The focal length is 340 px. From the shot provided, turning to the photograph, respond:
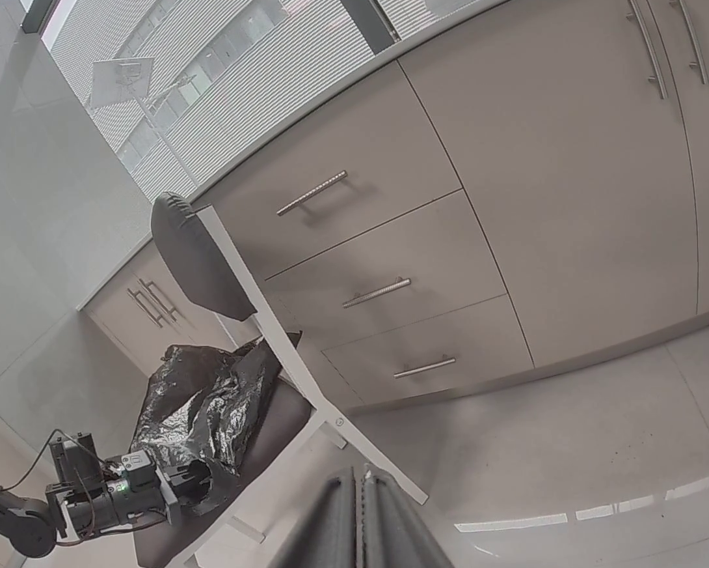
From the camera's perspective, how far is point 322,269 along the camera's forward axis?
0.67 meters

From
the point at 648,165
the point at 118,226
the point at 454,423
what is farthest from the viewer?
the point at 118,226

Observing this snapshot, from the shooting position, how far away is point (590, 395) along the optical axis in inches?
25.87

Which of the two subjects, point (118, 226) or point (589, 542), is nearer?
point (589, 542)

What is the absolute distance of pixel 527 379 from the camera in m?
0.79

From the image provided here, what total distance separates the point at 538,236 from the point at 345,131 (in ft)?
1.18

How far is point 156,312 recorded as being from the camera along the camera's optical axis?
0.88 metres

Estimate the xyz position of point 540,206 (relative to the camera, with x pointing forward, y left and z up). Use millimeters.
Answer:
(495, -299, 124)

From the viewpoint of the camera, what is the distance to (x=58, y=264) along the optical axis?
3.130 feet

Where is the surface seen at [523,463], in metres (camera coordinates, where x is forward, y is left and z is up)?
(0.629, -0.369, -0.384)

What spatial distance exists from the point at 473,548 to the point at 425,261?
0.57m

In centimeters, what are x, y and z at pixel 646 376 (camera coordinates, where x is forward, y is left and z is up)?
(60.0, -65.9, -20.2)

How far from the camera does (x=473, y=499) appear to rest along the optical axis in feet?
2.05

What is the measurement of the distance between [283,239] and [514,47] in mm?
503

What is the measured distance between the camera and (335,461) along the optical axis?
92.1cm

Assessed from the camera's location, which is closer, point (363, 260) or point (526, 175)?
point (526, 175)

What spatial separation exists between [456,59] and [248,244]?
1.649 feet

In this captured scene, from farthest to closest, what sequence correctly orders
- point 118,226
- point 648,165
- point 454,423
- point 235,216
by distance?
point 118,226 → point 454,423 → point 235,216 → point 648,165

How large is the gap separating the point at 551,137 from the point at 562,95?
0.208 feet

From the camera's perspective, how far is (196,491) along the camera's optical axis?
15.29 inches

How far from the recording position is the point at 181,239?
39.5 cm

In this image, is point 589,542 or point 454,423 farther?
point 454,423
